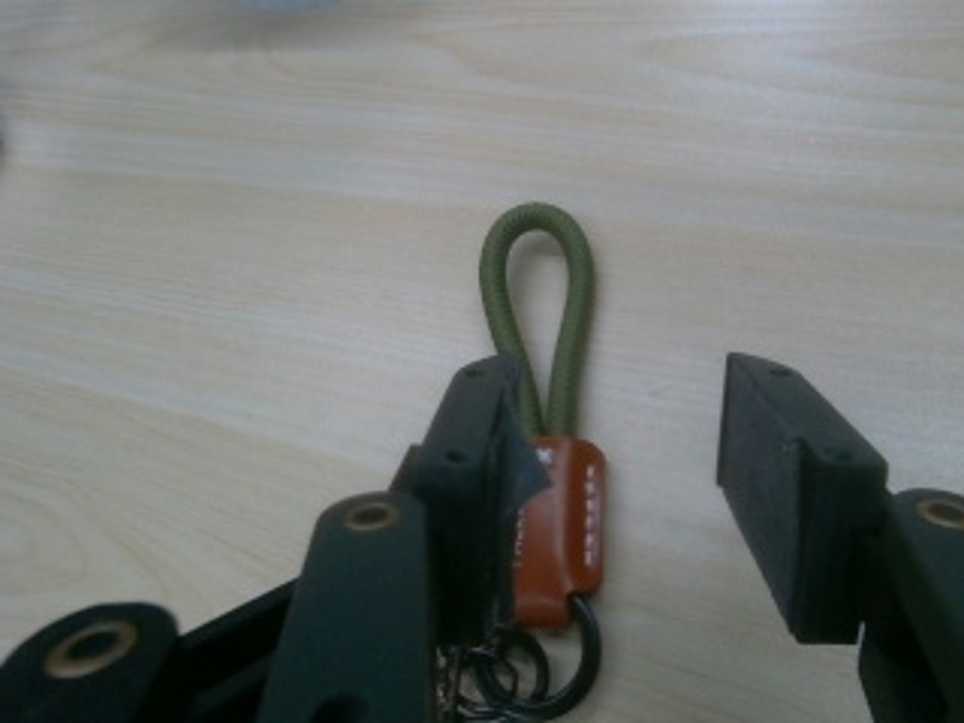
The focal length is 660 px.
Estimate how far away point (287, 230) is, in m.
0.203
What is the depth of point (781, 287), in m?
0.160
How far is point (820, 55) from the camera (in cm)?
18.6
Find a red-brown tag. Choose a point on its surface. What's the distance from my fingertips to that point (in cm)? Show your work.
Where the fingertips would meet: at (614, 399), depth ≈ 11.2 cm
Red-brown tag: at (561, 516), depth ≈ 14.0 cm
Forward = object depth − fingertip depth = 14.0 − 11.2 = 2.8 cm
Right of the fingertips ≈ -0.9 cm
Down from the fingertips ≈ 2.7 cm
Total distance = √(forward² + right² + down²) = √(2.8² + (-0.9)² + 2.7²) = 4.0 cm
